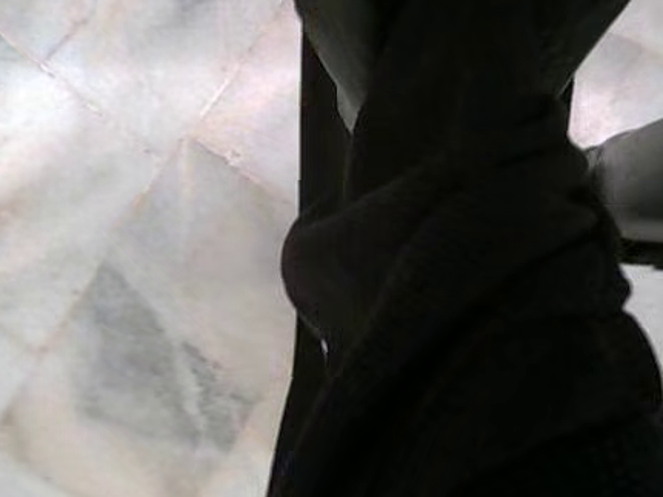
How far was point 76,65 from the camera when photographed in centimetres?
71.1

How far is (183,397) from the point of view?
716 millimetres

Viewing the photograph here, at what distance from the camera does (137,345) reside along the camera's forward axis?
717 millimetres

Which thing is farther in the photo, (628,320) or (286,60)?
(286,60)

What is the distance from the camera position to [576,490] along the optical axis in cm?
6.0

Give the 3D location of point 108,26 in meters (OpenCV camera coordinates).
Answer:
(-0.250, -0.250, 0.707)

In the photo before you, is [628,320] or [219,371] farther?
[219,371]

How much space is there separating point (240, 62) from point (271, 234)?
0.197 meters

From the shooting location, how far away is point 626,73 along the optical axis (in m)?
0.653

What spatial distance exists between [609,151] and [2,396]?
69.6cm

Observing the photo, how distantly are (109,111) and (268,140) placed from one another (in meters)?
0.181

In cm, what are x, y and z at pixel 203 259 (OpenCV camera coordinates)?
(-14.1, 1.2, 70.8)

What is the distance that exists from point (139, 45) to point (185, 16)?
0.201 feet

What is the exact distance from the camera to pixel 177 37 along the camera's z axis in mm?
701

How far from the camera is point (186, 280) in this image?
2.330 ft

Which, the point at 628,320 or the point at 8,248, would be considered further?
the point at 8,248

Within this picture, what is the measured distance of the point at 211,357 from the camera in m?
0.713

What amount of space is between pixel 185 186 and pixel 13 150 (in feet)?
0.653

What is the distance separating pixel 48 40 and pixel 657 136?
26.40 inches

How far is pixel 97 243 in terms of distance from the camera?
2.350ft

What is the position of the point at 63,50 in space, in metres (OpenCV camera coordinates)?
(-0.300, -0.224, 0.712)
